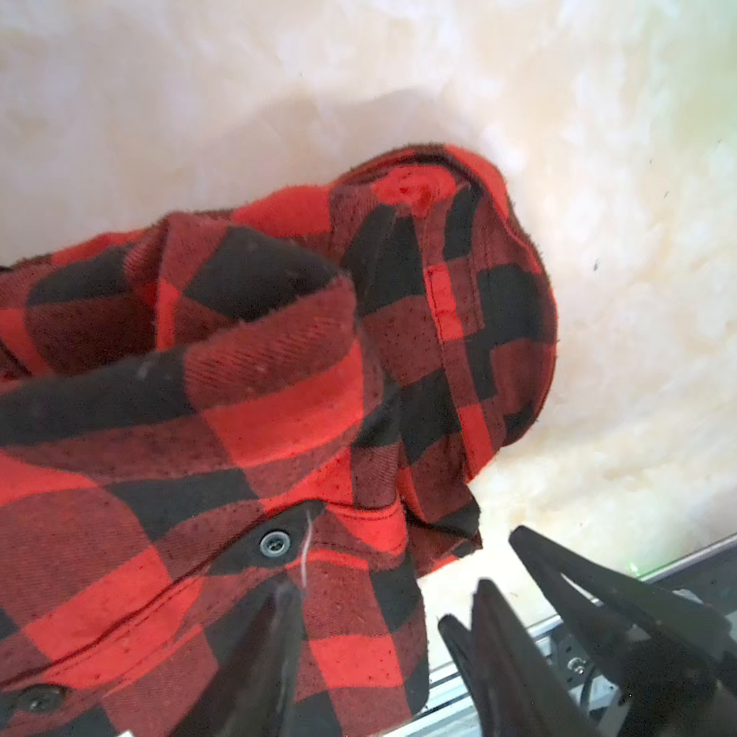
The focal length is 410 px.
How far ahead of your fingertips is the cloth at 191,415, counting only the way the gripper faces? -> Something like 1.3 cm.
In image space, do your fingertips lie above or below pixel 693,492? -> In the camera image, the fingertips are below pixel 693,492.
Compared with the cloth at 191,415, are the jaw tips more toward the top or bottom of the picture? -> The jaw tips are closer to the bottom edge than the cloth at 191,415.
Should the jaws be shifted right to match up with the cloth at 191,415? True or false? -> false
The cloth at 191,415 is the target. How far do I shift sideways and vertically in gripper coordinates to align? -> Shift 4.0 cm left and 4.0 cm up.
